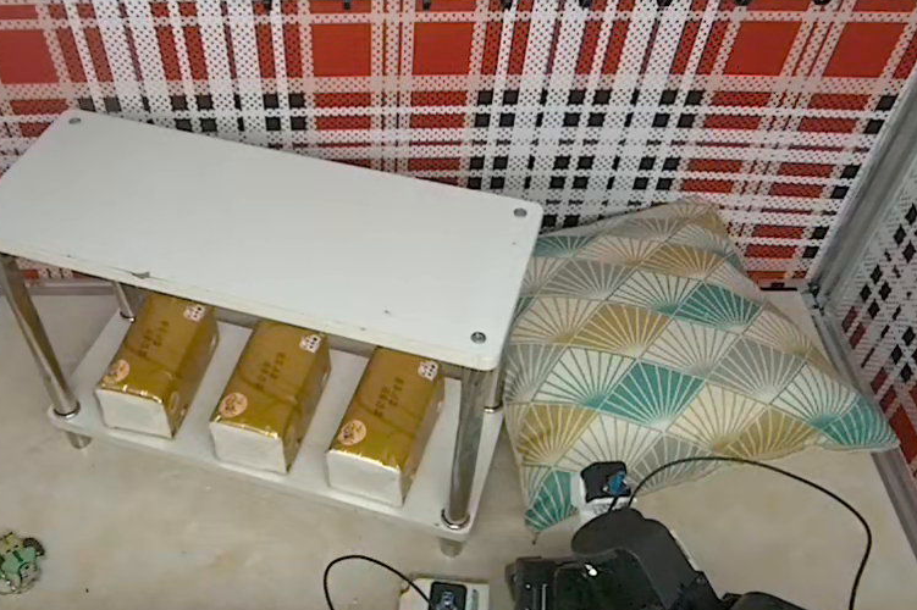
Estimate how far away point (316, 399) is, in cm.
102.3
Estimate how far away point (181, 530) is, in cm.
100.4
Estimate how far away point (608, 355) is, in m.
0.940
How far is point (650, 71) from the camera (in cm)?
104.1
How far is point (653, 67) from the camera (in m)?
1.040
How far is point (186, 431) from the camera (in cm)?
100.0
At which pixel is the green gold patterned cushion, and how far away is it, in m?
(646, 340), 0.953 m
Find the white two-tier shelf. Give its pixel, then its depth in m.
(332, 333), 0.739 m
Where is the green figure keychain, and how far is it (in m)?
(12, 564), 0.954 m
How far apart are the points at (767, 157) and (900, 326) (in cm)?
27.0
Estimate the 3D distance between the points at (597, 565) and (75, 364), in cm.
69.4
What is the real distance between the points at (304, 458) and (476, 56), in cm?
49.8
